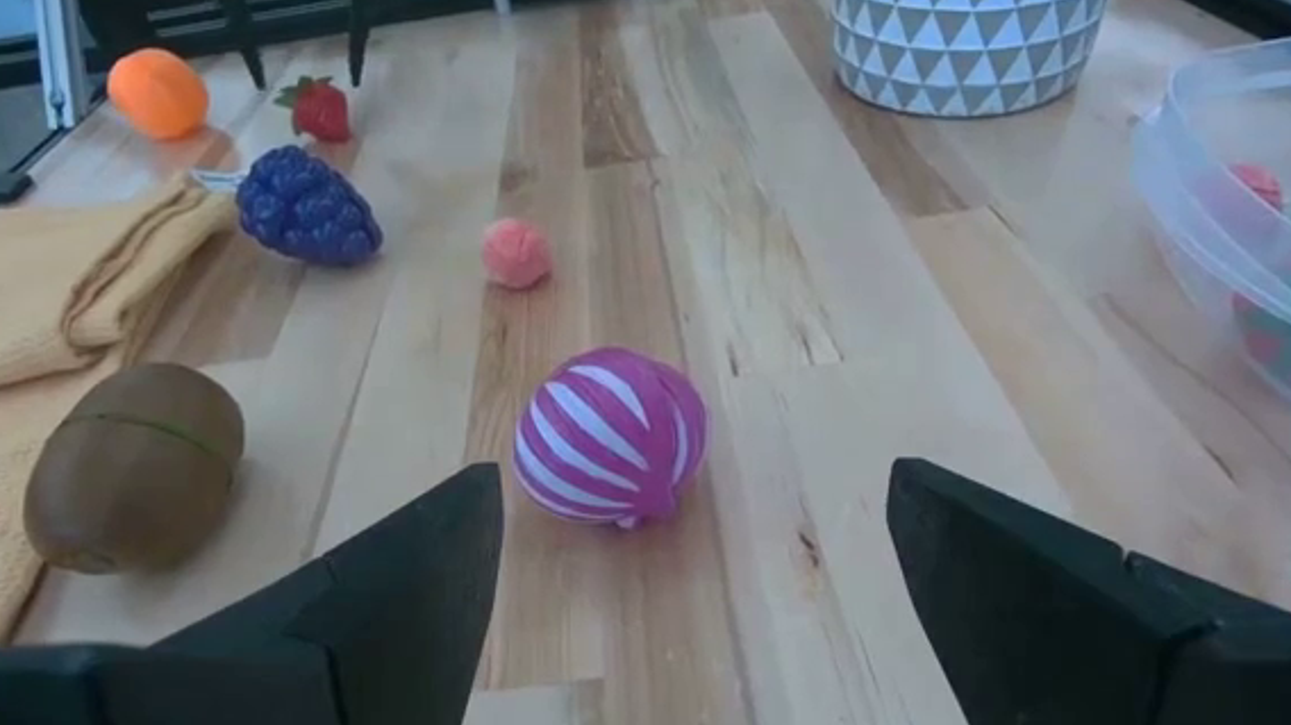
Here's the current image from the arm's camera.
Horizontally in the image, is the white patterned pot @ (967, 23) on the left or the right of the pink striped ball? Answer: right
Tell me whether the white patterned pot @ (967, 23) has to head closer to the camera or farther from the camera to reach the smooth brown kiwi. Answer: closer
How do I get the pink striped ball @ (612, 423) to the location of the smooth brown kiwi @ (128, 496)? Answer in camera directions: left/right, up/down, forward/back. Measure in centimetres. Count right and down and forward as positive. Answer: [-13.5, +2.2, +1.6]
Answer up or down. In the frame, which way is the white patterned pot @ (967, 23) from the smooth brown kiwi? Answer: up
